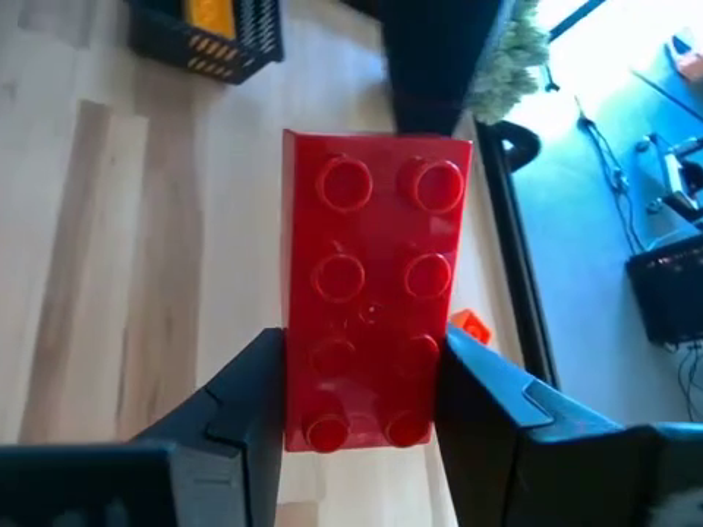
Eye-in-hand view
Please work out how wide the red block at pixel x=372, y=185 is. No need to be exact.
Around 1 inch, I'd say.
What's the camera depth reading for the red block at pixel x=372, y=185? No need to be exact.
Approximately 3 inches.
